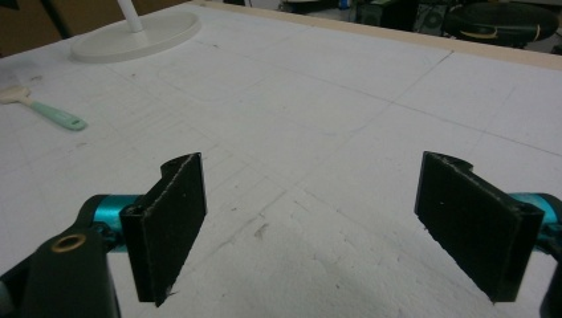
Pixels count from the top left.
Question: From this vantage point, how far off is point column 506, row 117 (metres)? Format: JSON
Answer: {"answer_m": 0.217}

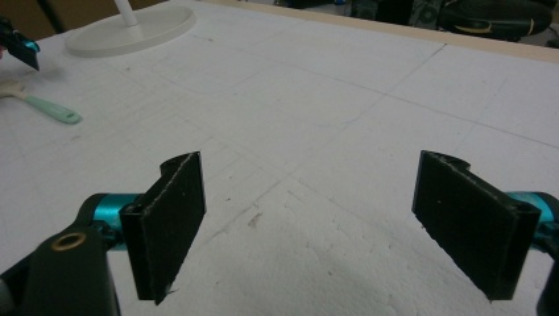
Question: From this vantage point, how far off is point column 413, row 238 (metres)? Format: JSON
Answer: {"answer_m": 0.146}

